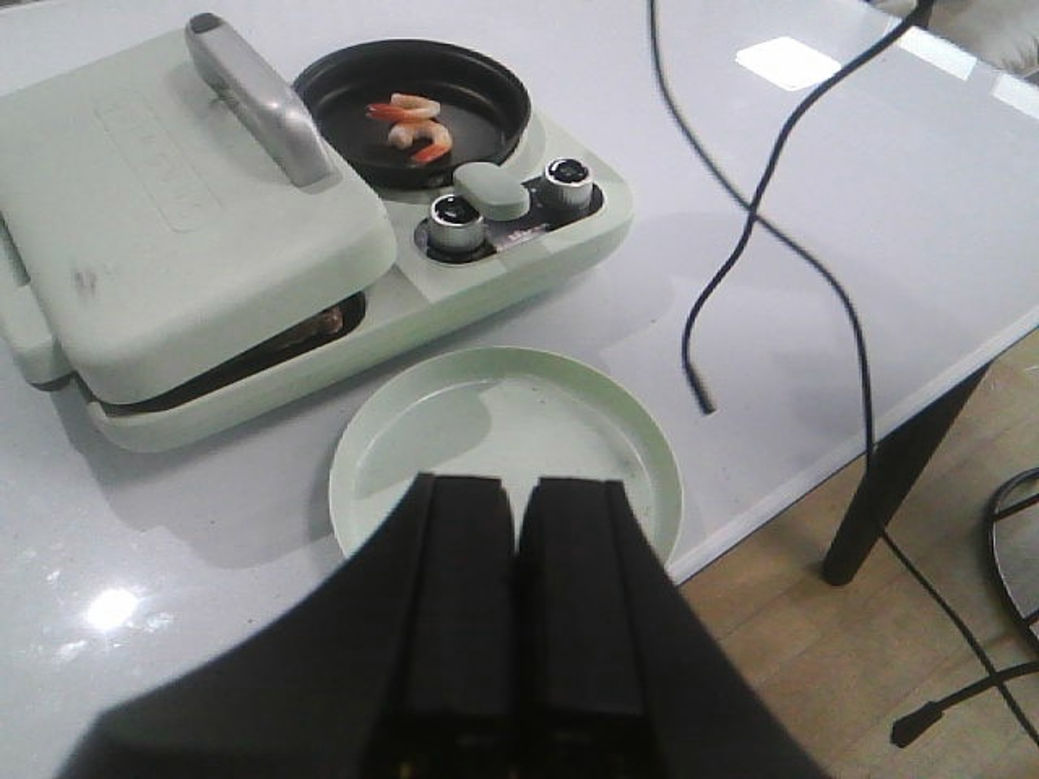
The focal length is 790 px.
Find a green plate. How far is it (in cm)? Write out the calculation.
Pixel: (513, 414)
Opposite edges: (336, 452), (671, 454)
Span in the image = √((671 - 336)² + (454 - 452)²) = 335 px
Physical span ≈ 18.2 cm
Distance = focal length · physical span / span in the image = 790 · 18.2 / 335 = 42.9 cm
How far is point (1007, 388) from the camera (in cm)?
157.4
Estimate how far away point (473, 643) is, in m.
0.079
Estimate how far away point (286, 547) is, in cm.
40.9
